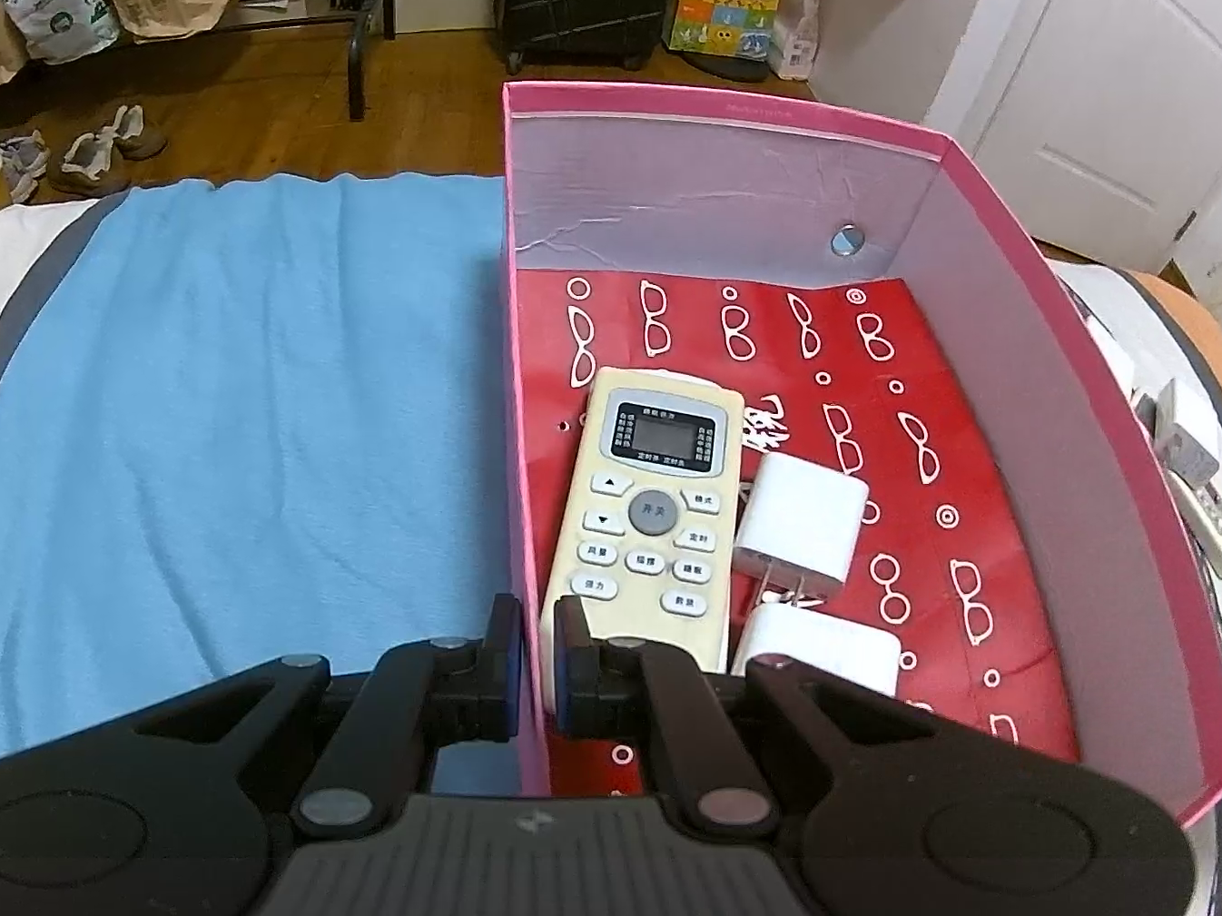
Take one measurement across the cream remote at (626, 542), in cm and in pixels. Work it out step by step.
True size ~ 5.6 cm
Edge pixels: (558, 538), (732, 550)
Size in pixels = sqrt((732 - 558)**2 + (550 - 538)**2) = 174 px
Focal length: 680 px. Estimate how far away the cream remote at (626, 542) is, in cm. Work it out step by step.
Depth = focal length * true size / size in pixels = 680 * 5.6 / 174 = 21.9 cm
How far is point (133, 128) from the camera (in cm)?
101.5
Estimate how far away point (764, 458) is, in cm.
23.1
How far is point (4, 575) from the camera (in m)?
0.218
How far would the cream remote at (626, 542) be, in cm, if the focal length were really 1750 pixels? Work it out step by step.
Depth = focal length * true size / size in pixels = 1750 * 5.6 / 174 = 56.3 cm
